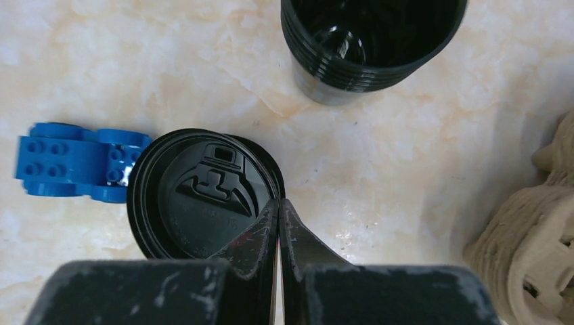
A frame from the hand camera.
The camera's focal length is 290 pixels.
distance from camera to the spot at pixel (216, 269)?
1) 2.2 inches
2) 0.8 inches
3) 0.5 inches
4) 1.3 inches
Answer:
4
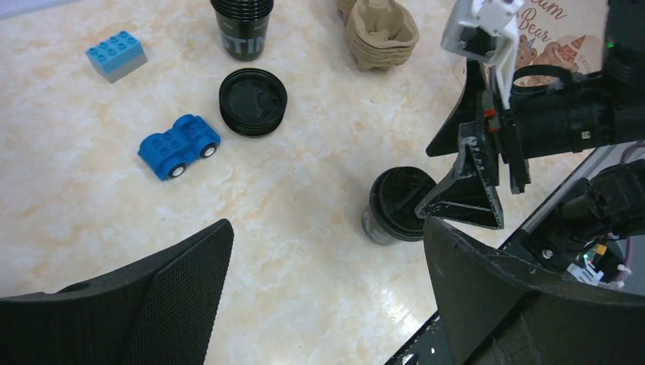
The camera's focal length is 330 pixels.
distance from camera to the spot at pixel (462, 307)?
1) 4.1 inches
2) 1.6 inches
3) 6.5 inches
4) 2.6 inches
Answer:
1
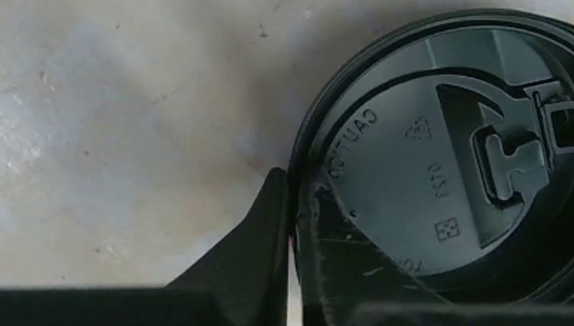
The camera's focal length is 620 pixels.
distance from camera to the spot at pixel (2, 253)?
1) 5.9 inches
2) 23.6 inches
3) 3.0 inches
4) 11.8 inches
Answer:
1
